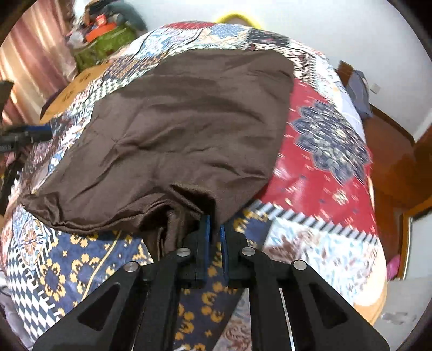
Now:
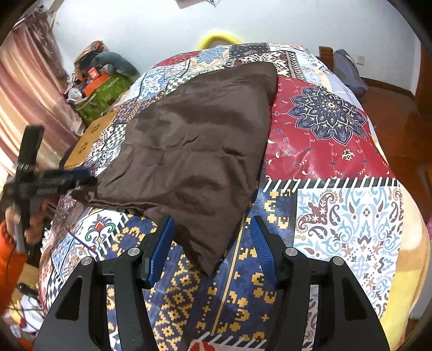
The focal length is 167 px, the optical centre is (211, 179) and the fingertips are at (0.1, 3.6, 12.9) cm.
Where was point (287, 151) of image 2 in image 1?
[278, 170]
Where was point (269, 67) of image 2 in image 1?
[286, 65]
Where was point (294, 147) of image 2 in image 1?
[286, 168]
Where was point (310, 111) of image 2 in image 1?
[316, 130]
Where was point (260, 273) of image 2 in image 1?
[212, 292]
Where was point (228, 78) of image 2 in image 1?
[240, 63]
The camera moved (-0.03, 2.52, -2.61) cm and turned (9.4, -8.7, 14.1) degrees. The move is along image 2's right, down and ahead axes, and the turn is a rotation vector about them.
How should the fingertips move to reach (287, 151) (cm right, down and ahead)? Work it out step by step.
Match in image 1: (278, 170)
Lens distortion: small
With the camera's turn undone = (278, 170) rotated by (-9.4, 8.7, -14.1) degrees = (308, 177)
Disparity in y = 177 − 151 = 26 px
Pixels from centre = 177 − 179 = -2 px
Depth = (focal length × move down − pixels from centre × move ahead) / disparity = (167 × 2.52 − (-2) × (-2.61)) / 26 = (420.84 − 5.22) / 26 = 415.62 / 26 = 16.0 cm
Right of the camera ≈ 8.0 cm
Down from the camera ≈ -3.0 cm
Offset = (right, down, depth) − fingertips = (8.0, -3.0, 16.0) − (0.1, 3.6, 12.9) = (7.9, -6.6, 3.1) cm
Would closing now pinch that exact spot? no
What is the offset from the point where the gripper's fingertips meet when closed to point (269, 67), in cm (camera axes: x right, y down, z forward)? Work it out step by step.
Match in image 1: (286, 65)
Lens distortion: too large to triangulate
Estimated depth ≈ 21.5 cm
Right of the camera ≈ 9.5 cm
Down from the camera ≈ -18.2 cm
Offset = (right, down, depth) − fingertips = (9.5, -18.2, 21.5) − (0.1, 3.6, 12.9) = (9.4, -21.8, 8.6) cm
Would closing now pinch that exact spot? no
